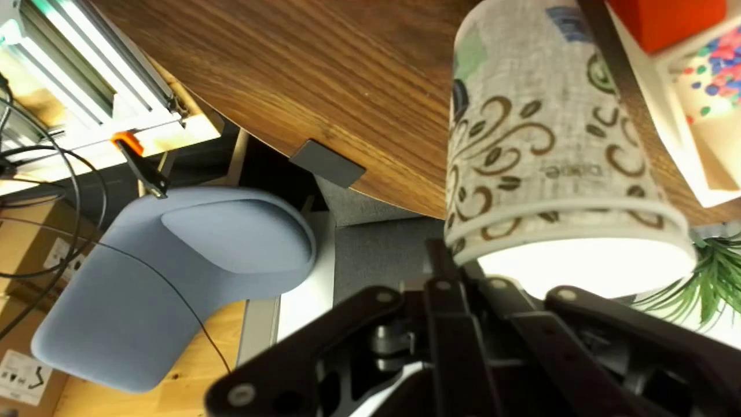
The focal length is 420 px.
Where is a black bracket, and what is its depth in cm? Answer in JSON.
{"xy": [326, 165], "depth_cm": 31.2}
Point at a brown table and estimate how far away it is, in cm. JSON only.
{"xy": [347, 87], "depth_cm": 26.2}
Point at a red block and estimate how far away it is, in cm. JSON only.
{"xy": [666, 25], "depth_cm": 17.2}
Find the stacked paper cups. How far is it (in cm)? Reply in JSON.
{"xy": [550, 134], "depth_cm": 14.0}
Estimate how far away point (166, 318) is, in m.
1.661
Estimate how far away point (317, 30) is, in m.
0.231
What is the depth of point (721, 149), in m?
0.287
